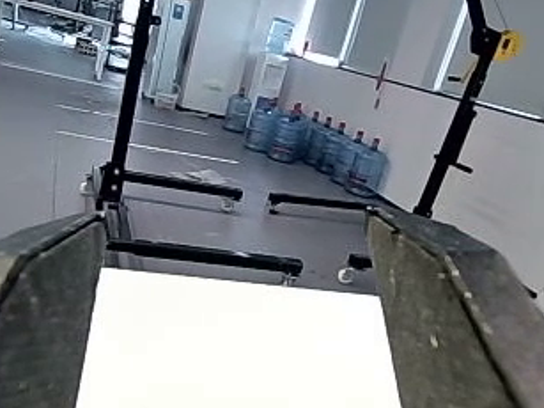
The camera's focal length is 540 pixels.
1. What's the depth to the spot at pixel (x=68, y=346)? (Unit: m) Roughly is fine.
0.08 metres
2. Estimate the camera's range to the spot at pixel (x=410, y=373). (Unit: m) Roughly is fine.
0.08 metres
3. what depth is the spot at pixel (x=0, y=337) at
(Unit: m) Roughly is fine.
0.06 metres
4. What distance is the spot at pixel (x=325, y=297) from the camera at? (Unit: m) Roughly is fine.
0.52 metres
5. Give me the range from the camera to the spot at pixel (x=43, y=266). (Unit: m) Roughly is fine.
0.07 metres
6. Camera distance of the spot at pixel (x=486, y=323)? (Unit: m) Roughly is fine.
0.07 metres
